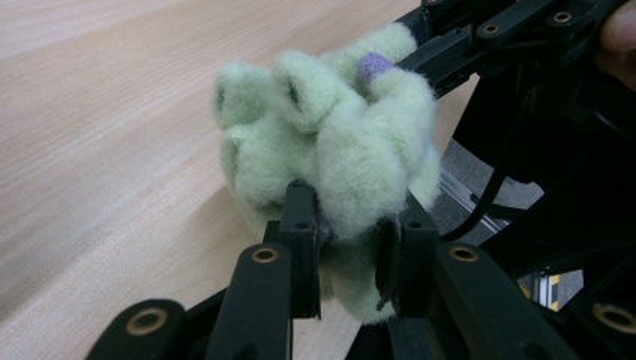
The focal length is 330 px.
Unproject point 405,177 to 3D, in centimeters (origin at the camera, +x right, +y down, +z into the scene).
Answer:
(2.1, -0.1, 7.9)

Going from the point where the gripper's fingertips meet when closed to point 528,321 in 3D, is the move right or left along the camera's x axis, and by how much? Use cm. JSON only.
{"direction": "right", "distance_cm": 2.3}

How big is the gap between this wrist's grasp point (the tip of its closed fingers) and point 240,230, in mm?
55

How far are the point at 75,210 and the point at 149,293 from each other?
0.136 ft

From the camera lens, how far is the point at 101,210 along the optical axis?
0.124 meters

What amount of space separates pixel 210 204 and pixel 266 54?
10.9 cm

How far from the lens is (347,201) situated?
0.079 meters

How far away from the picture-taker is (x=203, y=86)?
172 millimetres

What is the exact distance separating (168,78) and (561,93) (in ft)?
0.756

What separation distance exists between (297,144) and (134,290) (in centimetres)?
8.1

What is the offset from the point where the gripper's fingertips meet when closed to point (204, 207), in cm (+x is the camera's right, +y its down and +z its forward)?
(-5.9, 0.5, 2.8)

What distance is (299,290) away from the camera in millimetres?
77

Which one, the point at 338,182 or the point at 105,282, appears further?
the point at 105,282

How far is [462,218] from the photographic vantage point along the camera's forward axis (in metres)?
1.071

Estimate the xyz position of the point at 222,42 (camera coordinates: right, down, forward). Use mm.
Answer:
(-57, -82, 193)

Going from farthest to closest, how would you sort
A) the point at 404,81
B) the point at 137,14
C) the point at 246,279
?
the point at 137,14 > the point at 404,81 > the point at 246,279

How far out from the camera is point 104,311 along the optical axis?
110mm

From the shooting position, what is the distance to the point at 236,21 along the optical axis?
20.6cm

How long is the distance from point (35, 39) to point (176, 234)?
110mm

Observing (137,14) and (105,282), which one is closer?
(105,282)

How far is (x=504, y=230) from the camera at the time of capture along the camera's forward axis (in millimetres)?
392

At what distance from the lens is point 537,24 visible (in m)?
0.124

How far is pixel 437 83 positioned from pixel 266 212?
87mm

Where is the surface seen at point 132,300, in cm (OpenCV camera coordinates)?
(-6.6, 4.3, 11.4)

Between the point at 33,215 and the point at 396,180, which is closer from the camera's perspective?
the point at 396,180

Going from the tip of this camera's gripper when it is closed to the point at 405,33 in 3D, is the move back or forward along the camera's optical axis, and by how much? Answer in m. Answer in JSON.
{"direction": "forward", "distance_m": 0.025}

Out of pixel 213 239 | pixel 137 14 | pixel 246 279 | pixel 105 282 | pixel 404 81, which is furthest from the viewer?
pixel 137 14
